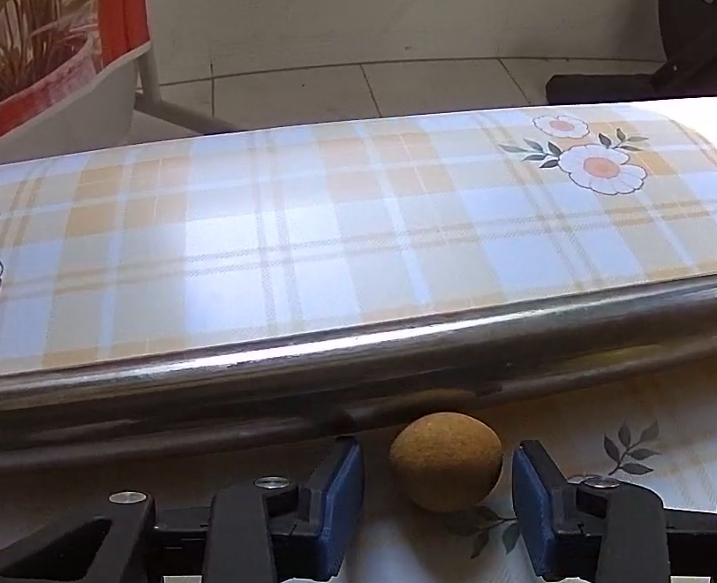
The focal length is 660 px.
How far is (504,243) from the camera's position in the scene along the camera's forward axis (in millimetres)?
237

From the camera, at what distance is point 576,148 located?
0.934 feet

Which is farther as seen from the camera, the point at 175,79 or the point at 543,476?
the point at 175,79

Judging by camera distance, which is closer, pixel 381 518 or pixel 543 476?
pixel 543 476

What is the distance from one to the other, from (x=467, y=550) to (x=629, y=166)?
0.637ft

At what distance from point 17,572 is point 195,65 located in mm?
1255

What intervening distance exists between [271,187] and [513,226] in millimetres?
95

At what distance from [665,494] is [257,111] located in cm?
112.8

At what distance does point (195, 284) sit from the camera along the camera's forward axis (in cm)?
22.0

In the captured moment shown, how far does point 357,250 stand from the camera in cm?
23.3

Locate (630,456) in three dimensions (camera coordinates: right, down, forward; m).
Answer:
(0.077, 0.048, 0.175)

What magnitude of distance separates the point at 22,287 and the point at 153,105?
927mm

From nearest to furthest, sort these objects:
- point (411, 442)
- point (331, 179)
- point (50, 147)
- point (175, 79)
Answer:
1. point (411, 442)
2. point (331, 179)
3. point (50, 147)
4. point (175, 79)

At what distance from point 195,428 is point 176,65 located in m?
1.169

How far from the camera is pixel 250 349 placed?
16.5 cm

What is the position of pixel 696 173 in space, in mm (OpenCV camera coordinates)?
(154, -55, 273)

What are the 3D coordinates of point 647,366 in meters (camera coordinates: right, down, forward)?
(0.086, 0.022, 0.183)

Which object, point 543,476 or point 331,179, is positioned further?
point 331,179

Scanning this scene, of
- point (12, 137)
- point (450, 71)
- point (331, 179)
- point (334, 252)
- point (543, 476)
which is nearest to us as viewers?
point (543, 476)

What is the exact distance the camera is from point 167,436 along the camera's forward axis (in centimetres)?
16.2

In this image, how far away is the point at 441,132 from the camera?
0.954 feet

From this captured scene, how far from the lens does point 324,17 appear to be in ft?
3.933

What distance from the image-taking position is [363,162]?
0.893 feet
